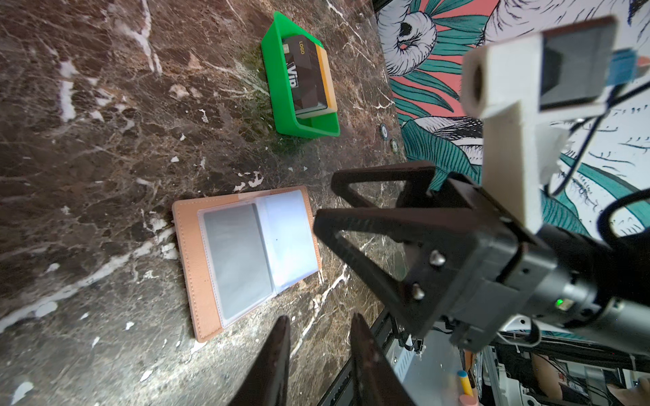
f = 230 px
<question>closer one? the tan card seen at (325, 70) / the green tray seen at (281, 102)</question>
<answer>the green tray</answer>
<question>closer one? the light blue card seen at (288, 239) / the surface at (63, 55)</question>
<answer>the surface at (63, 55)</answer>
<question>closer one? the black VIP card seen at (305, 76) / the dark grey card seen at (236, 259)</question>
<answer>the dark grey card</answer>
